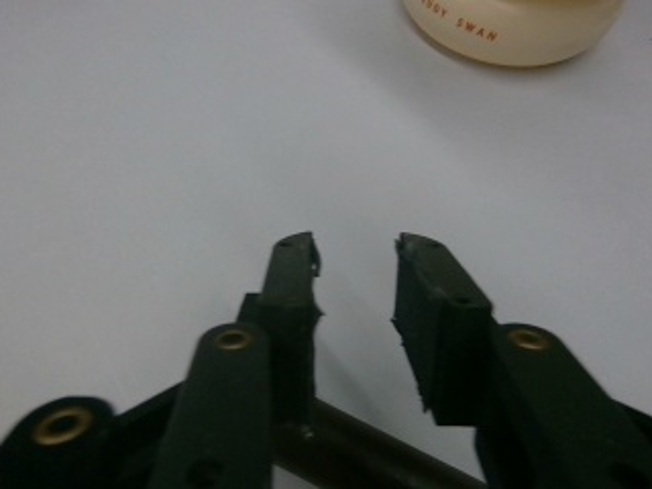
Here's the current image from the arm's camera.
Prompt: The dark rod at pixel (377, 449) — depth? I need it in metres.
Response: 0.105 m

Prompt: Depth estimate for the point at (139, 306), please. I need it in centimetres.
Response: 14.2 cm

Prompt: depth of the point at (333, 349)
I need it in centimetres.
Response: 13.8 cm

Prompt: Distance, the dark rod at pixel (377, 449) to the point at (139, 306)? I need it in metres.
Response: 0.086 m

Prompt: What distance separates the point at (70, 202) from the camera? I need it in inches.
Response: 6.3 in

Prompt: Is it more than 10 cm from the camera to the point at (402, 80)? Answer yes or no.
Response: Yes

